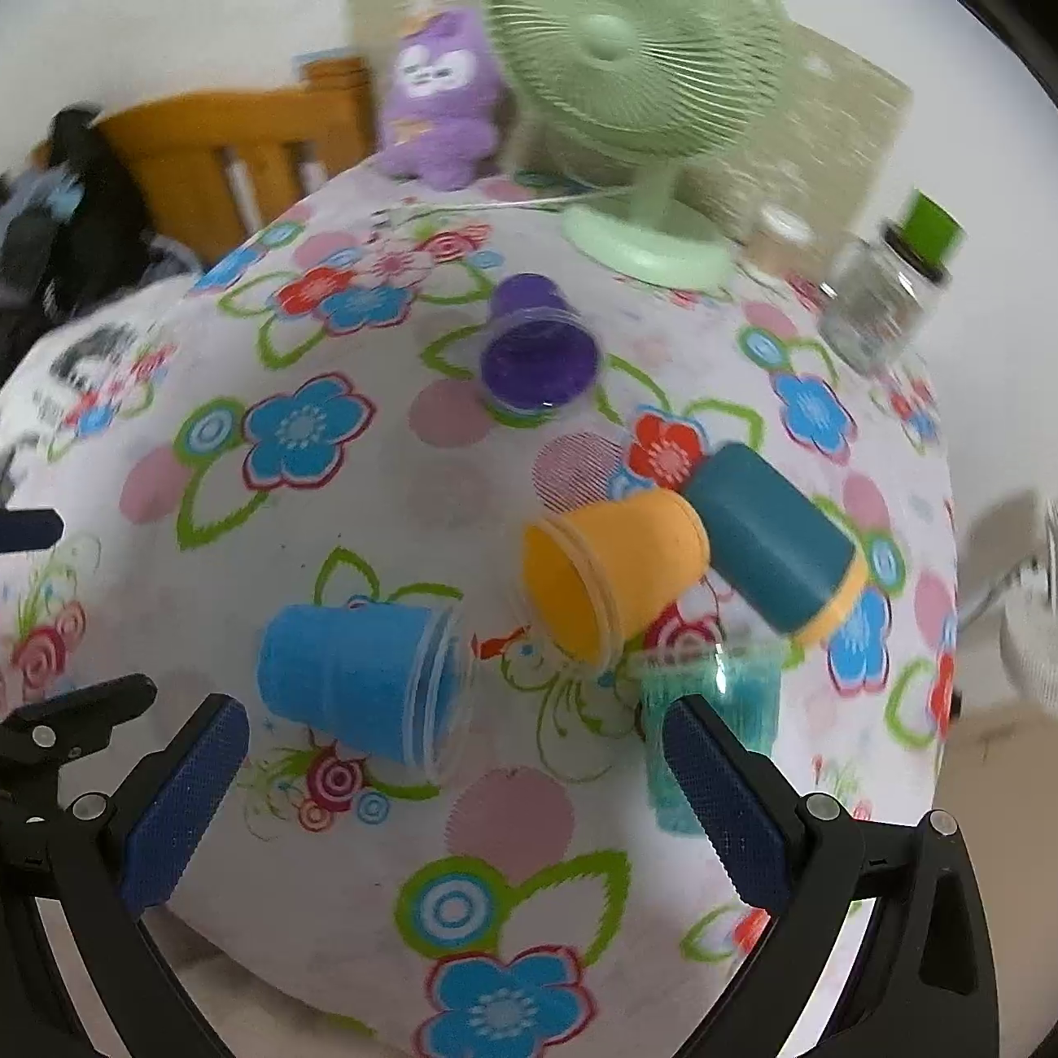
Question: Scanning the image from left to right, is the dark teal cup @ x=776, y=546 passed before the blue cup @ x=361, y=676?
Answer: No

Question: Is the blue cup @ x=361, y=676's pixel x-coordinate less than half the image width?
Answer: Yes

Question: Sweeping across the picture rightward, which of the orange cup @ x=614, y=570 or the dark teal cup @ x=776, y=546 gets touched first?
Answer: The orange cup

